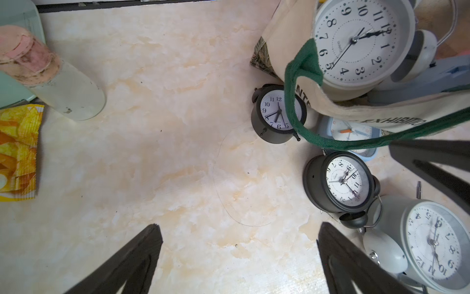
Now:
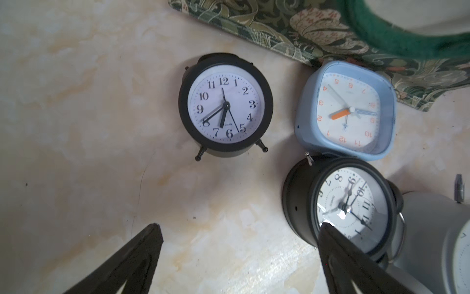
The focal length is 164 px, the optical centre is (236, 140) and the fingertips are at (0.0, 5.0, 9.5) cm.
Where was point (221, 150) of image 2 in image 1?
[275, 133]
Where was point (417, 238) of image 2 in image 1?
[389, 215]
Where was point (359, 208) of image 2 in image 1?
[352, 185]
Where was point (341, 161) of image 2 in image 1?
[342, 152]
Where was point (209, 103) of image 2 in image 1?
[269, 108]
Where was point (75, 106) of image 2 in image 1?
[192, 96]
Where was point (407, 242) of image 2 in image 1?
[383, 217]
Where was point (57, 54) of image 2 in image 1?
[187, 68]
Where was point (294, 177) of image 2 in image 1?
[312, 162]
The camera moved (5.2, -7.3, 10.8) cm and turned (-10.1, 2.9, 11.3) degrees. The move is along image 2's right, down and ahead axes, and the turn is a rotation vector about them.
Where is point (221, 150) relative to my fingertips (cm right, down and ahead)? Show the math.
Same point in image 1: (275, 133)
Lens distortion: small
Corrected for the turn = (275, 133) rotated by (10.1, -2.9, -11.3) degrees = (262, 97)
Parallax in y = 97 − 150 = -53 px
Pixels from centre = 97 − 140 = -43 px
Depth = (focal length × move down − pixels from centre × move ahead) ÷ parallax = (164 × (-7.3) − (-43) × 10.8) ÷ (-53) = (-1197.2 − (-464.4)) ÷ (-53) = -732.8 ÷ (-53) = 13.8 cm
Right of the camera = (x − centre x) × depth ÷ focal length = (221 − 236) × 13.8 ÷ 164 = -1.3 cm
Down from the camera = (y − centre y) × depth ÷ focal length = (150 − 140) × 13.8 ÷ 164 = 0.8 cm
From the fingertips = (right, down, depth) − fingertips = (-1.3, 0.8, 13.8) − (0.0, 5.0, 9.5) = (-1.3, -4.2, 4.3) cm
Would closing now pinch that exact spot? no
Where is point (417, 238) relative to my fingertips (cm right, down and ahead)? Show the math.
Same point in image 1: (389, 215)
Lens distortion: small
Corrected for the turn = (389, 215) rotated by (10.1, -2.9, -11.3) degrees = (376, 153)
Parallax in y = 153 − 238 = -85 px
Pixels from centre = 153 − 140 = 13 px
Depth = (focal length × move down − pixels from centre × move ahead) ÷ parallax = (164 × (-7.3) − 13 × 10.8) ÷ (-85) = (-1197.2 − 140.4) ÷ (-85) = -1337.6 ÷ (-85) = 15.7 cm
Right of the camera ≈ 17.3 cm
Down from the camera ≈ 8.7 cm
From the fingertips = (right, down, depth) − fingertips = (17.3, 8.7, 15.7) − (0.0, 5.0, 9.5) = (17.3, 3.7, 6.2) cm
Would closing now pinch that exact spot? no
